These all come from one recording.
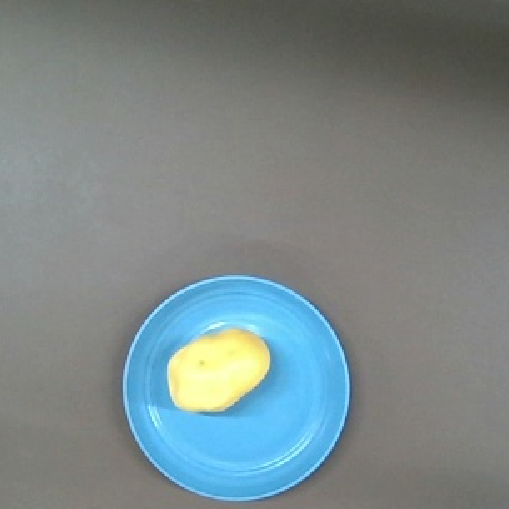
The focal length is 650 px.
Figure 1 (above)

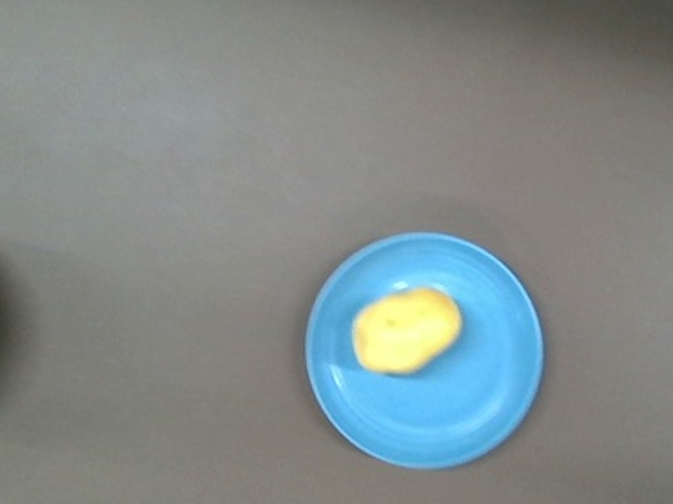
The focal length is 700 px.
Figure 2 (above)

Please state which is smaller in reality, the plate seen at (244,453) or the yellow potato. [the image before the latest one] the yellow potato
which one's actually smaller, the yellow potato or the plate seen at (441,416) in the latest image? the yellow potato
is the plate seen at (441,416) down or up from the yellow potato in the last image down
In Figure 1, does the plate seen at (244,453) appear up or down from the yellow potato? down
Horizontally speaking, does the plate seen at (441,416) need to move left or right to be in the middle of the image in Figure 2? left
